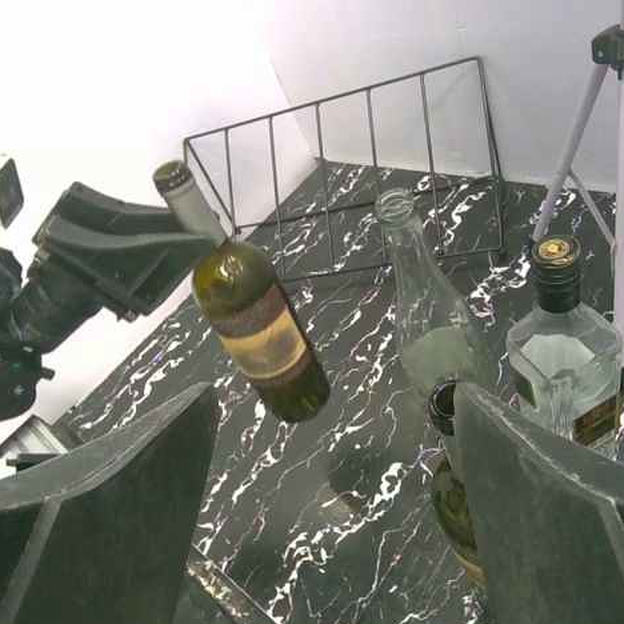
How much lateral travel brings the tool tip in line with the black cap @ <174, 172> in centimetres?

left 12

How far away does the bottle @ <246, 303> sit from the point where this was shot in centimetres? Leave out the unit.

43

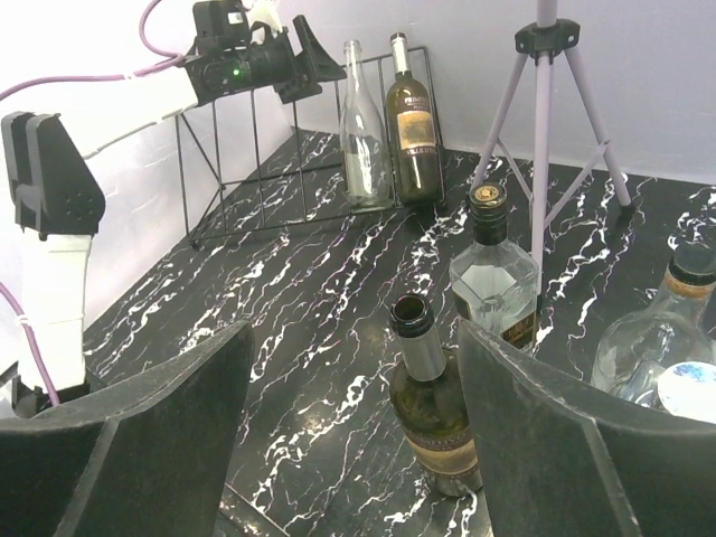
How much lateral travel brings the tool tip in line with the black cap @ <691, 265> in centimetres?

right 22

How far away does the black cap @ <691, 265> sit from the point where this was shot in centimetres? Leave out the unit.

28

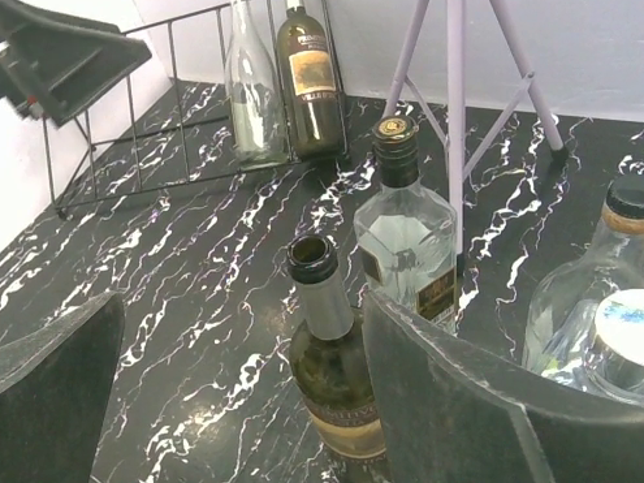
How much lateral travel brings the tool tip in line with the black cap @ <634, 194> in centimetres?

right 22

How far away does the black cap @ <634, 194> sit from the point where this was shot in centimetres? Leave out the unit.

29

